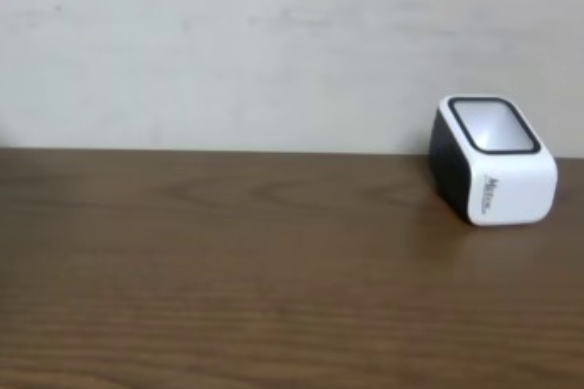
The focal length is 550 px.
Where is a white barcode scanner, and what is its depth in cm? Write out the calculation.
Position in the image: (489, 156)
Edge pixels: (430, 160), (552, 160)
Apparent span = 552 - 430 = 122 px
Physical span ≈ 11.7 cm
Distance = focal length * physical span / apparent span = 550 * 11.7 / 122 = 52.7 cm
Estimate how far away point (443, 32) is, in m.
0.58
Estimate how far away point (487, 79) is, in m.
0.61
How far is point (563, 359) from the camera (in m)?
0.36
